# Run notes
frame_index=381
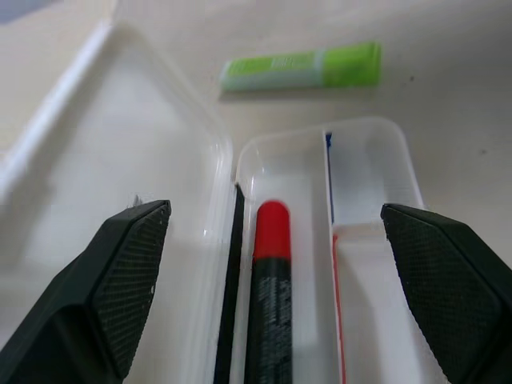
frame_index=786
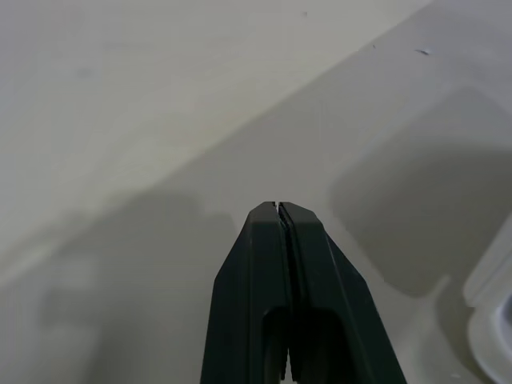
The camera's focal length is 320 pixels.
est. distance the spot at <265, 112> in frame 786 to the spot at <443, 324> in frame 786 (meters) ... 0.16
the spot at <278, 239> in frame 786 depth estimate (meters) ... 0.07
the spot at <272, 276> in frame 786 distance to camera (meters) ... 0.06
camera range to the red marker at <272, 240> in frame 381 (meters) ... 0.15
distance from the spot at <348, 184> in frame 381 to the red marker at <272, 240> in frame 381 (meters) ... 0.05
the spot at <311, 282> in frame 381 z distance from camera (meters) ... 0.14
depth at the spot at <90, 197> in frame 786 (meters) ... 0.17
